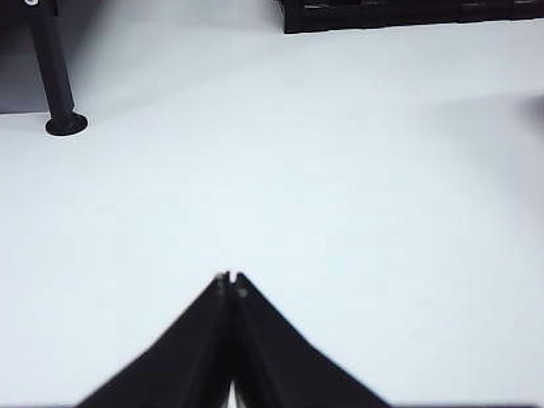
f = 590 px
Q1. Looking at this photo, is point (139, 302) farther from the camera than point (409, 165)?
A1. Nope

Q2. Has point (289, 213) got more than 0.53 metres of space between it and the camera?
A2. Nope

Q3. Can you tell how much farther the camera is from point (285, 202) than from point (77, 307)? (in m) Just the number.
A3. 0.066

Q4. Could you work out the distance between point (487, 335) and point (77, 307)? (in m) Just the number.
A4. 0.179

